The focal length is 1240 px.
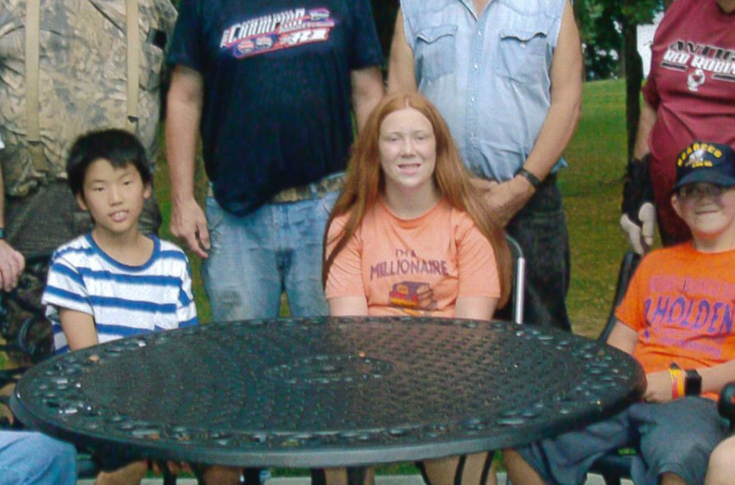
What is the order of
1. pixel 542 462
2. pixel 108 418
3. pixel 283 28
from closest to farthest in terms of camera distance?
pixel 108 418 → pixel 542 462 → pixel 283 28

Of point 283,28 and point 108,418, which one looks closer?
point 108,418

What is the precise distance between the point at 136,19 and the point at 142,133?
366 millimetres

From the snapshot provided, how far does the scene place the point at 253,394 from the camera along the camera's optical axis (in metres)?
2.51

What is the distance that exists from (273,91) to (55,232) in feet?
2.80

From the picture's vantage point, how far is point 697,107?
3.69 m

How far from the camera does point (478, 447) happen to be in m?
2.17

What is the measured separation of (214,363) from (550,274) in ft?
4.98

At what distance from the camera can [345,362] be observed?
278cm

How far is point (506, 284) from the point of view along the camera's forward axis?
3522 millimetres

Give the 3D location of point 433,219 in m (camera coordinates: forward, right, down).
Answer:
(3.45, 0.18, -0.06)

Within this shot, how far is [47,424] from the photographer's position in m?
2.34

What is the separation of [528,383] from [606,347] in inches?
15.4

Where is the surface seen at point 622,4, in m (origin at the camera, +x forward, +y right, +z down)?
(13.59, 2.81, -2.62)

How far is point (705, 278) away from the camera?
131 inches

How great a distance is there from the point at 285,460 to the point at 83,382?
0.71m

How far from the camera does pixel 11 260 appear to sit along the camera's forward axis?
11.9 feet

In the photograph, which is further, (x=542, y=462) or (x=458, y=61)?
(x=458, y=61)

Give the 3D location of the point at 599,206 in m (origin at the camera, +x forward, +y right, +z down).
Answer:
(14.00, 2.61, -0.40)

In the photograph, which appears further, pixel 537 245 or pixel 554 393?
pixel 537 245

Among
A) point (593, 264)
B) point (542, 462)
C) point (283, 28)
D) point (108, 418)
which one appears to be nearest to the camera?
point (108, 418)

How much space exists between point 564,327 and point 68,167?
173 centimetres

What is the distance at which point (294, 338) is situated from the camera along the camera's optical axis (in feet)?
10.00
